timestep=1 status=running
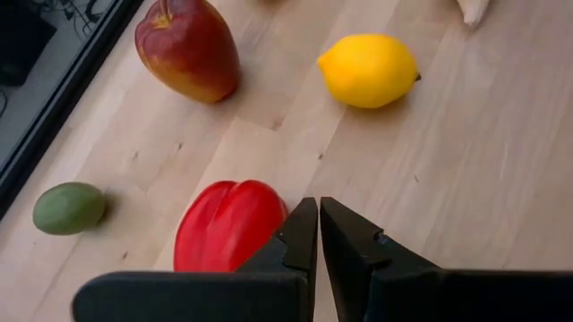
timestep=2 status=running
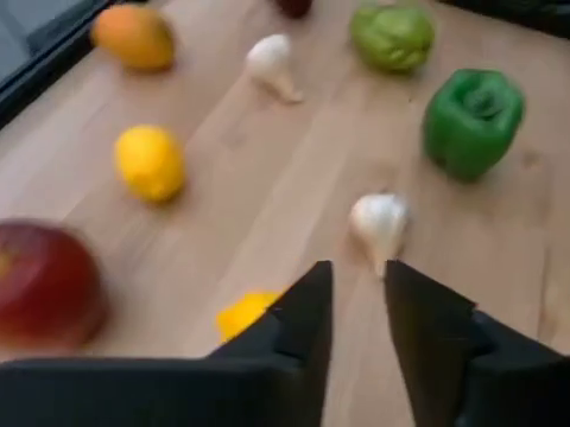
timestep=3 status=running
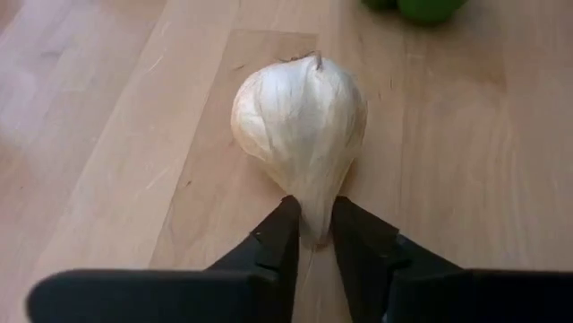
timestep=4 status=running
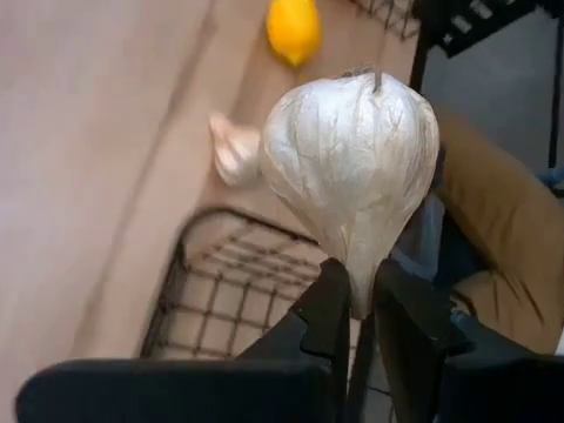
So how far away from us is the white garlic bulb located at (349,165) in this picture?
~9.2 cm

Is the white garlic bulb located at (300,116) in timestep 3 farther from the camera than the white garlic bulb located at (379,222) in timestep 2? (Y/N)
N

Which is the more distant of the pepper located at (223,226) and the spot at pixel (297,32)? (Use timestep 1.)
the spot at pixel (297,32)

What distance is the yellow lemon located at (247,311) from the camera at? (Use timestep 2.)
~23.8 cm

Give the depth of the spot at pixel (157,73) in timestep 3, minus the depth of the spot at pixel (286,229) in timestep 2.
-17.9 cm

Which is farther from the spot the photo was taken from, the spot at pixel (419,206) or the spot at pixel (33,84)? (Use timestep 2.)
the spot at pixel (33,84)

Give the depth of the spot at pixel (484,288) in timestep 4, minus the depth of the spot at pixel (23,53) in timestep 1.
-133.7 cm

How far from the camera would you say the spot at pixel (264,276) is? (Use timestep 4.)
~33.7 cm

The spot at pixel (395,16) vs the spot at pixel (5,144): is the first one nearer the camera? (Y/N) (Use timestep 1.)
Y

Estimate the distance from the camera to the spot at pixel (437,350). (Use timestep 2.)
~6.9 cm

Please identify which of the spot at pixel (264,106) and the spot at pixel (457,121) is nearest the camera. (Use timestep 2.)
the spot at pixel (457,121)

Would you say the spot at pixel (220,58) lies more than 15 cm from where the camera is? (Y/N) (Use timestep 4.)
Y

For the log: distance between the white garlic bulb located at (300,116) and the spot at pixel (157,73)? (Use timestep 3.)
~8.6 cm

